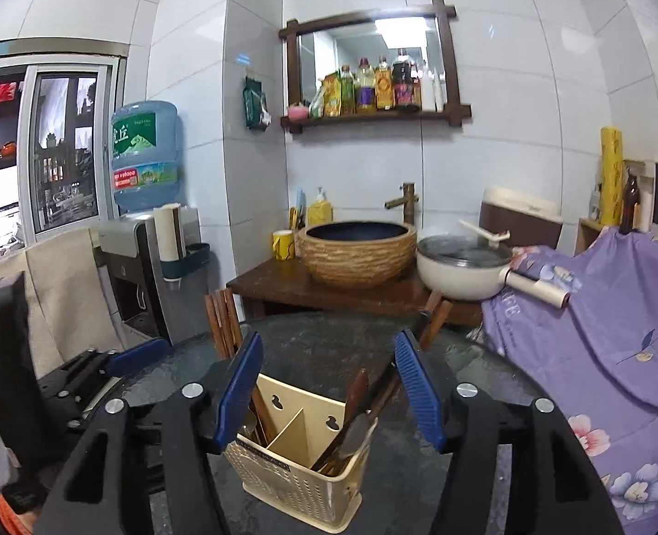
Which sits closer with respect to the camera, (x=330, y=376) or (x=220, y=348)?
(x=220, y=348)

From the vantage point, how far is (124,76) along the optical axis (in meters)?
0.76

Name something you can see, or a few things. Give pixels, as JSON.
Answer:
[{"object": "purple floral cloth", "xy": [618, 323]}]

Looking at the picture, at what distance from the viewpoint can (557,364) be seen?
449mm

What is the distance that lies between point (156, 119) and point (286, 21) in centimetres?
78.9

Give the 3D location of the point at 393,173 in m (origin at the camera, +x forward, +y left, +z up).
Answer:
(1.048, -0.254, 0.370)

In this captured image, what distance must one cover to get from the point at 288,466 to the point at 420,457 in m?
0.22

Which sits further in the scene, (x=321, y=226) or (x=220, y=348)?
(x=321, y=226)

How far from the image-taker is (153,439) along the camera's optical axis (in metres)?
0.07

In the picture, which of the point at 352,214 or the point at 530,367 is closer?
the point at 530,367

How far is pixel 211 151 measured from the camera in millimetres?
851

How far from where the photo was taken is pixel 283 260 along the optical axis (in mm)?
1121

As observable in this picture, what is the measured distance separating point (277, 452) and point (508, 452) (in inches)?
11.91

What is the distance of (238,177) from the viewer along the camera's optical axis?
92.1cm

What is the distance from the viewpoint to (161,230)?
0.75 metres

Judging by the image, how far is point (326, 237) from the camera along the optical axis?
3.367 ft

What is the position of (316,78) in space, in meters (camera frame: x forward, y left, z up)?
(1.029, 0.055, 0.816)

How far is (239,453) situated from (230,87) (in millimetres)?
1025
